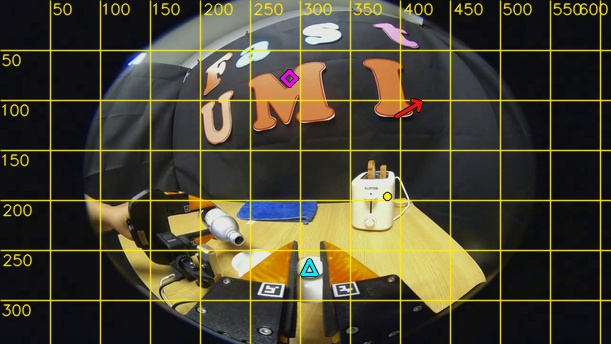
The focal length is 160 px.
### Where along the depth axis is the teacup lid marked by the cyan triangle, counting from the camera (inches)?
4.0 in

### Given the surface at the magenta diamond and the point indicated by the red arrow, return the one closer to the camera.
the point indicated by the red arrow

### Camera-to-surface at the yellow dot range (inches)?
12.9 in

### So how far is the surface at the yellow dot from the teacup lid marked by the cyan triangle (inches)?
11.8 in

